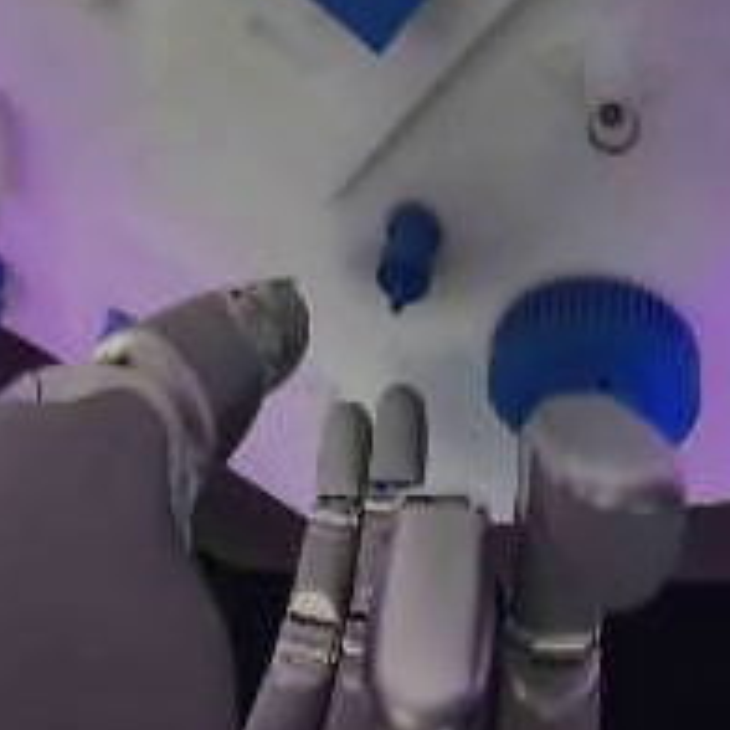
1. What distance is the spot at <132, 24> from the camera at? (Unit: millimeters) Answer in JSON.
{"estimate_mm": 101}
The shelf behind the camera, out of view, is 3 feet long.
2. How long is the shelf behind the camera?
3 feet
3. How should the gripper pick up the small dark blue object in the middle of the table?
Pinch it gently by its sides
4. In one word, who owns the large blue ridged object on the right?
Unknown
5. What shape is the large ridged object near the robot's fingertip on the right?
Round, like a short cylinder
